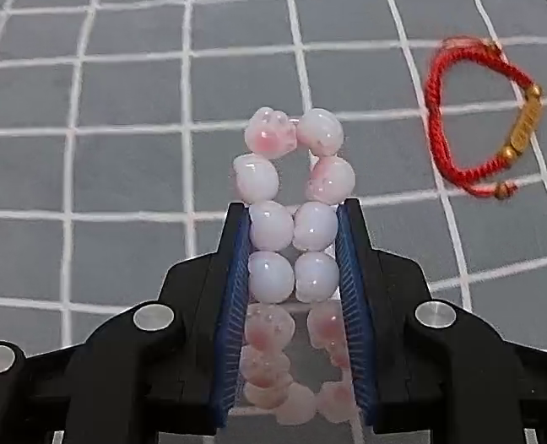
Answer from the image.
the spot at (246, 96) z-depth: 8.3 inches
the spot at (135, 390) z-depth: 2.6 inches
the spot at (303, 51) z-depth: 8.6 inches
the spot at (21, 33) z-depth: 8.7 inches
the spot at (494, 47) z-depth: 8.6 inches
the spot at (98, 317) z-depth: 7.1 inches
